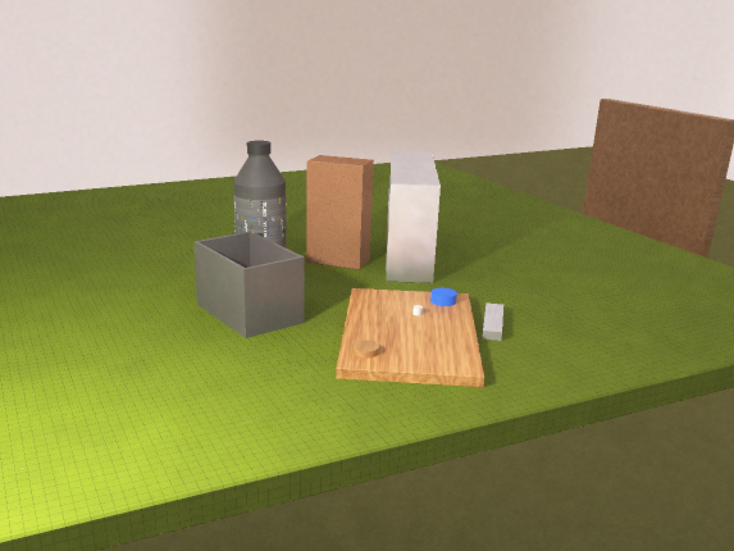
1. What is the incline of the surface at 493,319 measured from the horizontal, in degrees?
0°
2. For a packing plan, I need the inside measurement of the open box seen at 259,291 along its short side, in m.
0.066 metres
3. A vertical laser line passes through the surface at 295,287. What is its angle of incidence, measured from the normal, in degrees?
90°
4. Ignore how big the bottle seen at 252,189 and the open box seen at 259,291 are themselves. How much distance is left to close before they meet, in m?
0.073 metres
